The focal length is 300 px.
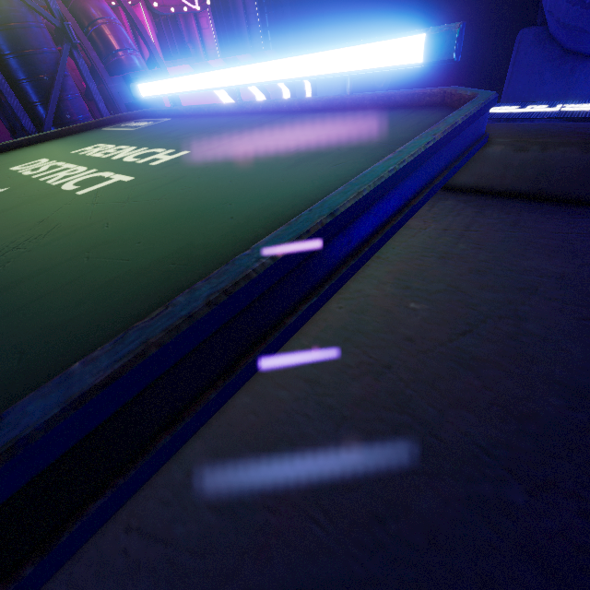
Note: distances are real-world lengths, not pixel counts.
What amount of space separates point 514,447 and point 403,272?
122 centimetres

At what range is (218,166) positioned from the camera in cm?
254

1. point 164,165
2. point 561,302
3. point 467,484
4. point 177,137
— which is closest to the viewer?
point 467,484

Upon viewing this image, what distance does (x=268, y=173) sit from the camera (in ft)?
7.14

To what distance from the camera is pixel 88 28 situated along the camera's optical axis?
8.89 metres

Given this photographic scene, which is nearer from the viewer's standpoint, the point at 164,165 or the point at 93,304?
the point at 93,304

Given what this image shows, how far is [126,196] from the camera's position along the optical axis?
2.25 m

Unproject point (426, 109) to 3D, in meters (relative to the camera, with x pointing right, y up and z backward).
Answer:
(1.37, 1.94, -3.08)

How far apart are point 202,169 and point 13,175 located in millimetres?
2878

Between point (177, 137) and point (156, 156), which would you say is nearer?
point (156, 156)

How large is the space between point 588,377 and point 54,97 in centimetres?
1114

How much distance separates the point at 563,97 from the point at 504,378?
70.1 ft

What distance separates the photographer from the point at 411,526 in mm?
1025

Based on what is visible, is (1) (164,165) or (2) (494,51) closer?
(1) (164,165)

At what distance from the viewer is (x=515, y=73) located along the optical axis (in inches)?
615

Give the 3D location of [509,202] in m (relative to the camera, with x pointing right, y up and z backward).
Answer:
(1.93, 0.84, -2.66)

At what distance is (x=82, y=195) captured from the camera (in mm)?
2455

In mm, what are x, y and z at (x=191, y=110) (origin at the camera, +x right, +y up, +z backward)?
(-2008, 3578, -5711)

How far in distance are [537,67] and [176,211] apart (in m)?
21.6

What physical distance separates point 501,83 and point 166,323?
5448 centimetres

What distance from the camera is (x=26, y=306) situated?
1254 millimetres

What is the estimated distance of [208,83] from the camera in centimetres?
500

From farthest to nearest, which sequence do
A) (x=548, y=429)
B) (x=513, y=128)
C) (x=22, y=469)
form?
(x=513, y=128) → (x=548, y=429) → (x=22, y=469)
